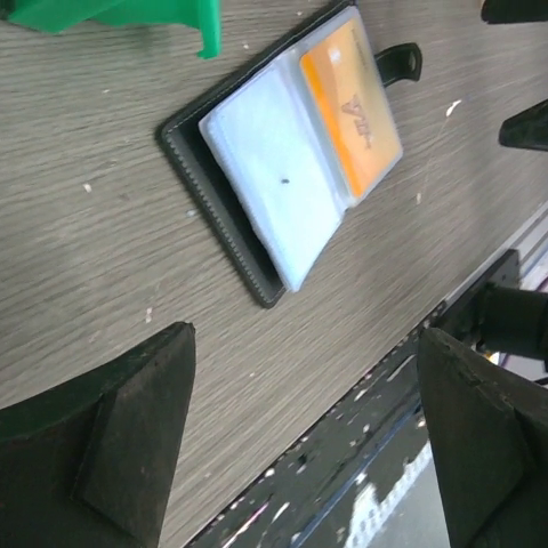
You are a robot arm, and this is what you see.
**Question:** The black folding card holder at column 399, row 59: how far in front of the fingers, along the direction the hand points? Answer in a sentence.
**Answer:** The gripper's remaining advance to be level with the black folding card holder at column 399, row 59 is 21.0 centimeters.

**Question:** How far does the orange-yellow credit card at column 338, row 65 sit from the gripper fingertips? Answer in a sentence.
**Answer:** Distance from the claw tips to the orange-yellow credit card at column 338, row 65 is estimated at 17.6 centimeters.

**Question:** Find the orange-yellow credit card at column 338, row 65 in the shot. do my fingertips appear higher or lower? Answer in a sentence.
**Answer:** The fingertips are lower in the shot.

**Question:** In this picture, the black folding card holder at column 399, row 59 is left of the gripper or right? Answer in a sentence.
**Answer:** From the hand's current position, the black folding card holder at column 399, row 59 is to the right.

